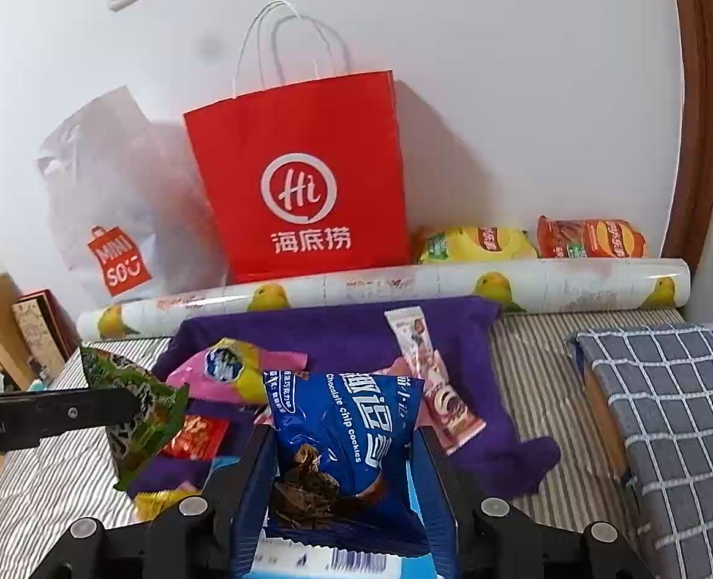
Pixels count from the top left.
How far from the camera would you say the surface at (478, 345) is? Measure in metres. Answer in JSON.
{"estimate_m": 0.335}
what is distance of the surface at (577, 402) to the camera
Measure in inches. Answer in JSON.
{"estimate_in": 11.8}
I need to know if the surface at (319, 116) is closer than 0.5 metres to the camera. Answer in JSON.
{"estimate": true}
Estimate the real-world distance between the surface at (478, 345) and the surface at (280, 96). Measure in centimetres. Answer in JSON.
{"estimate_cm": 31.4}
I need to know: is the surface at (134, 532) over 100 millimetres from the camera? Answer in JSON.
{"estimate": false}
